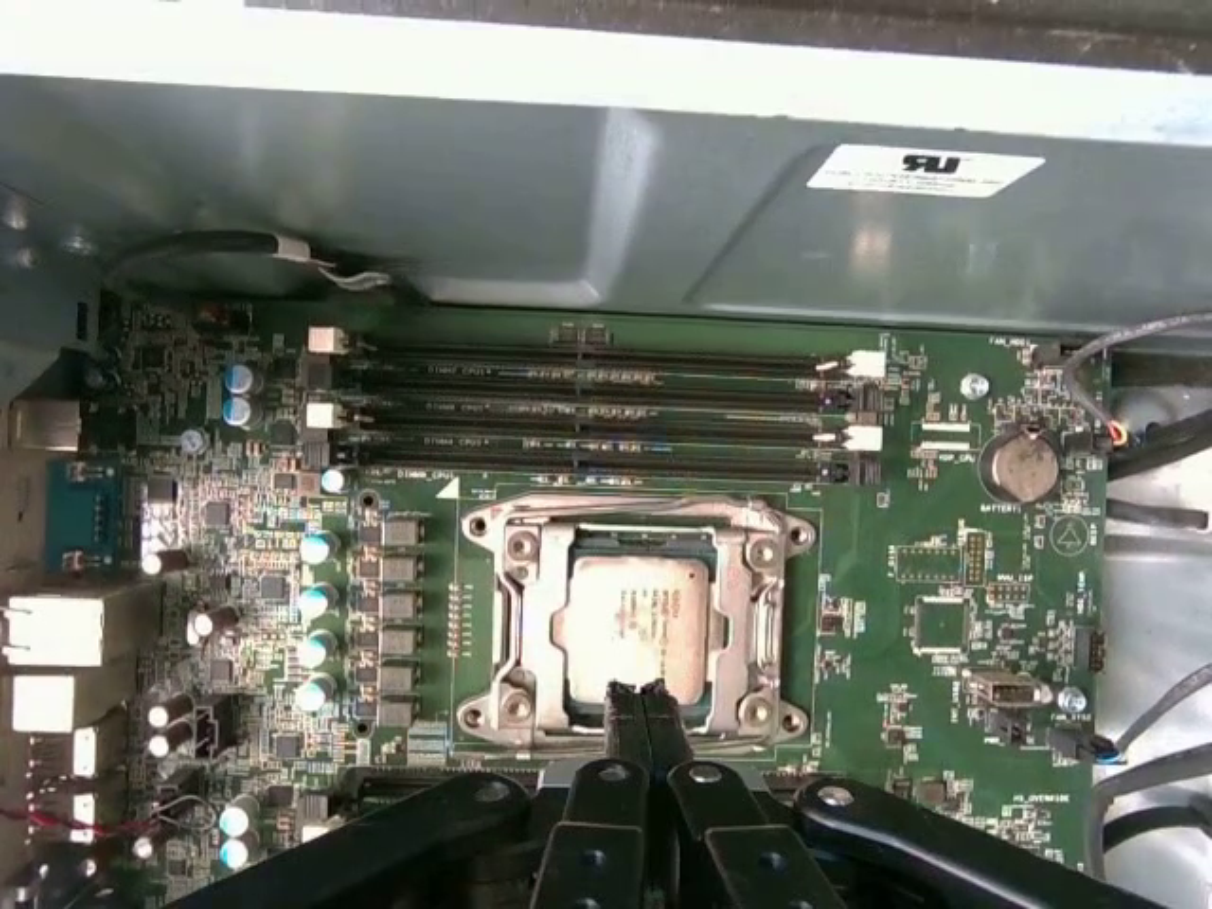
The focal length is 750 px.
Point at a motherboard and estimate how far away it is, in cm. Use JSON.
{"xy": [419, 525], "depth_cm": 21.7}
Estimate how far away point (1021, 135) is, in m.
0.073
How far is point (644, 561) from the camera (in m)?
0.216
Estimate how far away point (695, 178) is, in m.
0.118
